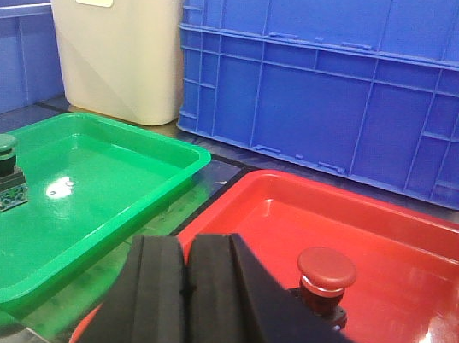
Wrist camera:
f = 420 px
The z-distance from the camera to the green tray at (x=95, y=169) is 0.547 metres.
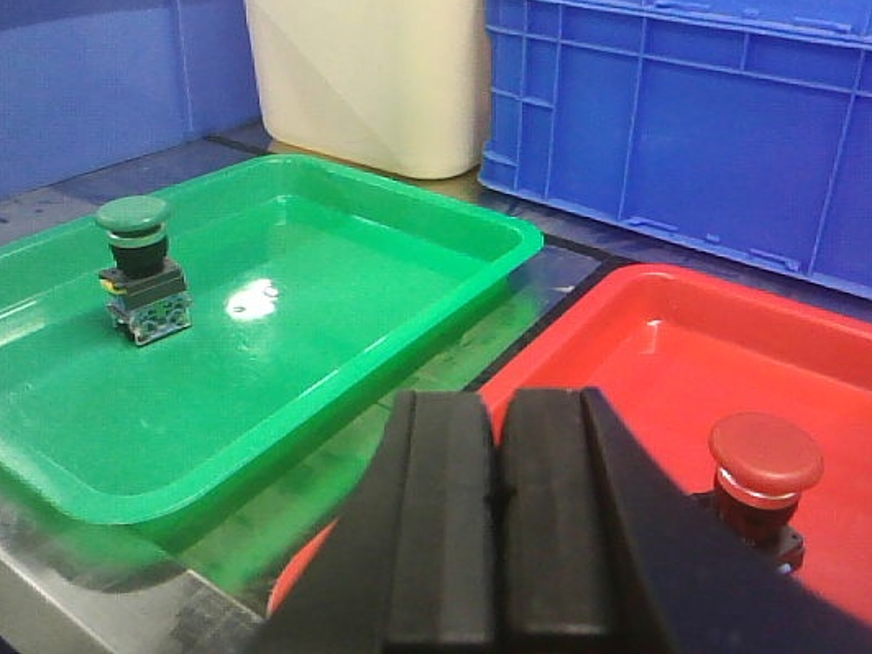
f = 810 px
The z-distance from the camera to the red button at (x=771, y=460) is 0.271 metres.
